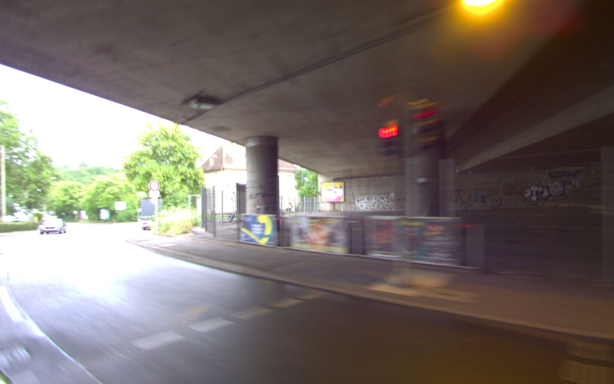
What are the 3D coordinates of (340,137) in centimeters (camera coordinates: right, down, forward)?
(159, -256, 1768)

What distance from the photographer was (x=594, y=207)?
1071 inches

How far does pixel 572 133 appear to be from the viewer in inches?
683

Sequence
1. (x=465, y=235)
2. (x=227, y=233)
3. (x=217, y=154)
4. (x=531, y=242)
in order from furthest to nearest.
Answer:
1. (x=217, y=154)
2. (x=227, y=233)
3. (x=531, y=242)
4. (x=465, y=235)

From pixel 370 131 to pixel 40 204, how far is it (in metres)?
48.0

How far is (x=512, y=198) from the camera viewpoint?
130ft

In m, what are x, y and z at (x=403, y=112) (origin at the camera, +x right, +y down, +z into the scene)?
(1.61, -1.30, 6.22)

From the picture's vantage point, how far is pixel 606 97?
1383 cm

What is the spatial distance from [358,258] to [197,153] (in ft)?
137

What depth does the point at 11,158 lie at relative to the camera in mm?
48014

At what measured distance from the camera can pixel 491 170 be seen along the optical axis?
1527 inches

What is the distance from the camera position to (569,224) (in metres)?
19.7

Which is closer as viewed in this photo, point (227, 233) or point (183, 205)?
point (227, 233)

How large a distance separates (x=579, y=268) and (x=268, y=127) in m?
10.7

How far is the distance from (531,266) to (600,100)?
10456 millimetres

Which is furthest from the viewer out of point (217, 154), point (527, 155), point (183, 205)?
point (217, 154)

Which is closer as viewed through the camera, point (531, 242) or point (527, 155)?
point (531, 242)

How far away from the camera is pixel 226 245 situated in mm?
12522

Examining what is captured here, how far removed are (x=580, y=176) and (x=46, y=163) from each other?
62.6m

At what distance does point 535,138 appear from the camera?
67.5ft

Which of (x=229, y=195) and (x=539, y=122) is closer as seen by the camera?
(x=539, y=122)

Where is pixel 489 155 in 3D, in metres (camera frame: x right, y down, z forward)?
(14.52, -2.86, 29.94)

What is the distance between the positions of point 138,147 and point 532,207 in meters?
47.4
